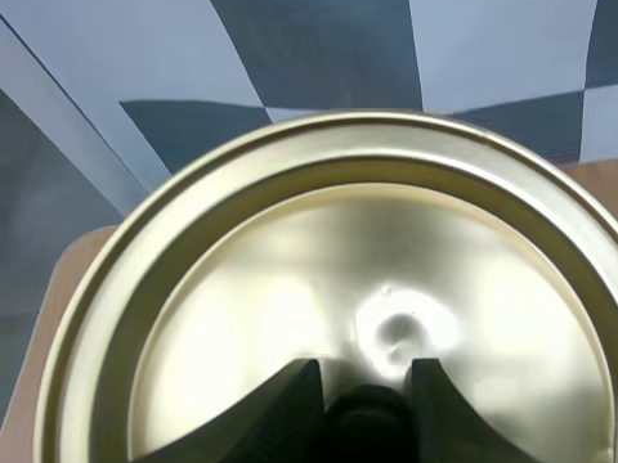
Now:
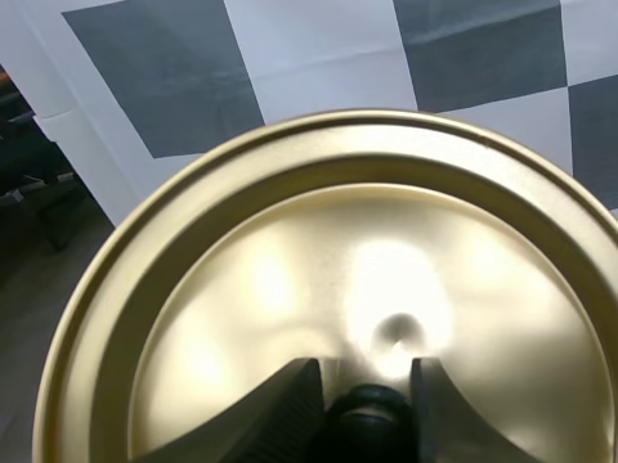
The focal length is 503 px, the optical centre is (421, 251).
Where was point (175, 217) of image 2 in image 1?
moved
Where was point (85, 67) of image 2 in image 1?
out of view
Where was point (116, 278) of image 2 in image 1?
moved
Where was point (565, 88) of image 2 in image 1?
out of view
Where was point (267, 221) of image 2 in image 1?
moved
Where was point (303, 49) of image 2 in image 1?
out of view
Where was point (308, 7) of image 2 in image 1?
out of view
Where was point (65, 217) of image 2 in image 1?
out of view
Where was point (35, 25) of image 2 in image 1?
out of view
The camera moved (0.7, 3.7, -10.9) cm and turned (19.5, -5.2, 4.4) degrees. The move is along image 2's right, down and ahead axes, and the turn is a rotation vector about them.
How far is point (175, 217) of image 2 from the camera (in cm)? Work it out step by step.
Match in image 1: it moved, so can't triangulate
Estimated depth: about 14.8 cm
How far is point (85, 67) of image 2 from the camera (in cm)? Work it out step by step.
Match in image 1: out of view, so can't triangulate
Estimated depth: about 48.7 cm
